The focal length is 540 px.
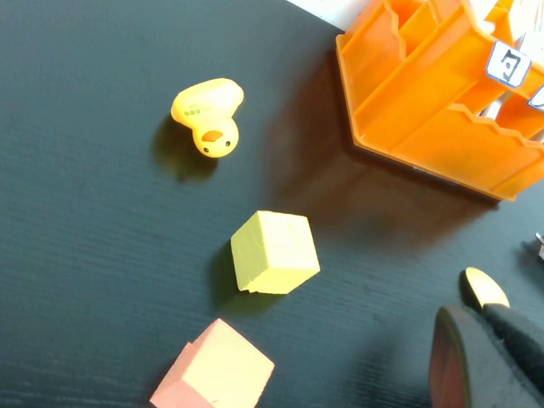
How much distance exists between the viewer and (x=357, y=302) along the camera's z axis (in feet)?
1.211

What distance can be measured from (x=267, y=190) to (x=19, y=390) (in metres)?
0.204

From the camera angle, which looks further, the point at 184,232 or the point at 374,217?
the point at 374,217

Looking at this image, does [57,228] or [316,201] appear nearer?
[57,228]

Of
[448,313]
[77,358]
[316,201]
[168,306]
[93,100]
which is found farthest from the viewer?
[316,201]

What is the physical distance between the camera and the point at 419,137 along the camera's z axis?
459 millimetres

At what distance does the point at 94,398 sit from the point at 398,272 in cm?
24.2

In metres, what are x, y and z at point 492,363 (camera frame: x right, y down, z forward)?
(0.035, 0.025, 0.086)

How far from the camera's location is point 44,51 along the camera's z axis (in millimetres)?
343

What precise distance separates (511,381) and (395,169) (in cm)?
41.5

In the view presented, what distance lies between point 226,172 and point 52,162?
0.113 meters

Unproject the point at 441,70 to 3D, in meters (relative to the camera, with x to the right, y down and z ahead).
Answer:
(0.124, -0.098, 0.403)

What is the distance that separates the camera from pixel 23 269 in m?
0.261

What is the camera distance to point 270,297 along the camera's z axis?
1.089ft

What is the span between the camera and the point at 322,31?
0.555 m

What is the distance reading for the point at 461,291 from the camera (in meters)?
0.438

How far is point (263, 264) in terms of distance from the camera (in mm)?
301

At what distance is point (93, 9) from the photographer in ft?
1.276

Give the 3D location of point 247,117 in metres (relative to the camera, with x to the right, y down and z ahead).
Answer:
(-0.019, -0.067, 0.416)

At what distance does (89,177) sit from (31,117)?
48 millimetres

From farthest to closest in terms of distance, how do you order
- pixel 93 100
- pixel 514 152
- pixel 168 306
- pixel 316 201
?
1. pixel 514 152
2. pixel 316 201
3. pixel 93 100
4. pixel 168 306

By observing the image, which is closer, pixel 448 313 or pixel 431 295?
pixel 448 313

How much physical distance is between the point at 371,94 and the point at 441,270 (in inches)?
6.07
